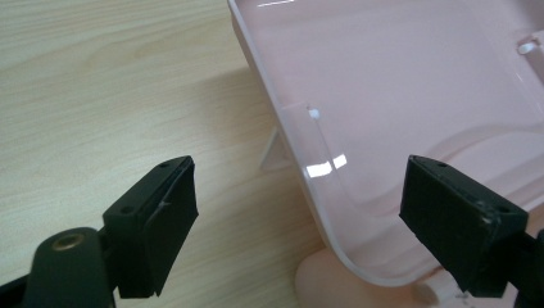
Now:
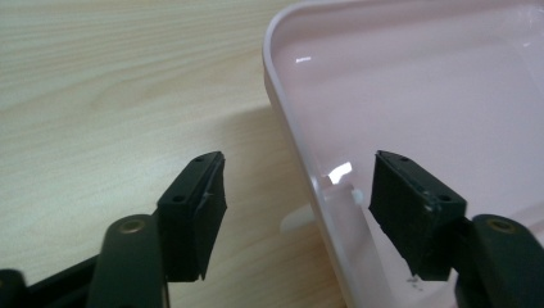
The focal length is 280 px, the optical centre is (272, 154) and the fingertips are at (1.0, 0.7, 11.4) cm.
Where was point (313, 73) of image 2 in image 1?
[280, 17]
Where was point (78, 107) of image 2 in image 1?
[74, 65]
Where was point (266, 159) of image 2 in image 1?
[245, 111]
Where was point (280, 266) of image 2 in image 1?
[262, 205]
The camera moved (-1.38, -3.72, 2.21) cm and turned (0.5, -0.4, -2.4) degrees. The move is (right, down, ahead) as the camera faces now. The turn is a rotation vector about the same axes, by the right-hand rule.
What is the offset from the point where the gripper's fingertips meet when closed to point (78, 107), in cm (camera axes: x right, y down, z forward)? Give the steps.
Match in image 1: (74, 65)
Lens distortion: small
Without the rotation = (74, 65) rotated by (-0.5, 0.4, 2.4) degrees = (81, 60)
Parallax in y = 60 - 107 = -47 px
Pixels from centre = 60 - 154 = -94 px
Depth = (focal length * move down - pixels from centre * move ahead) / parallax = (280 * (-3.72) - (-94) * 2.21) / (-47) = (-1041.6 - (-207.74)) / (-47) = -833.86 / (-47) = 17.7 cm
Right of the camera = (x - centre x) * depth / focal length = (78 - 272) * 17.7 / 280 = -12.3 cm
Down from the camera = (y - centre y) * depth / focal length = (107 - 154) * 17.7 / 280 = -3.0 cm
From the fingertips = (right, down, depth) - fingertips = (-12.3, -3.0, 17.7) - (1.0, 0.7, 11.4) = (-13.3, -3.7, 6.3) cm
Would closing now pinch that exact spot? no
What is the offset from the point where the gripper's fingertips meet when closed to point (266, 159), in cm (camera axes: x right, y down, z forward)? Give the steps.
Match in image 1: (245, 111)
Lens distortion: small
Without the rotation = (245, 111) rotated by (-0.5, 0.4, 2.4) degrees = (249, 112)
Parallax in y = 112 - 159 = -47 px
Pixels from centre = 112 - 154 = -42 px
Depth = (focal length * move down - pixels from centre * move ahead) / parallax = (280 * (-3.72) - (-42) * 2.21) / (-47) = (-1041.6 - (-92.82)) / (-47) = -948.78 / (-47) = 20.2 cm
Right of the camera = (x - centre x) * depth / focal length = (266 - 272) * 20.2 / 280 = -0.4 cm
Down from the camera = (y - centre y) * depth / focal length = (159 - 154) * 20.2 / 280 = 0.4 cm
From the fingertips = (right, down, depth) - fingertips = (-0.4, 0.4, 20.2) - (1.0, 0.7, 11.4) = (-1.4, -0.3, 8.8) cm
Would closing now pinch that exact spot? no
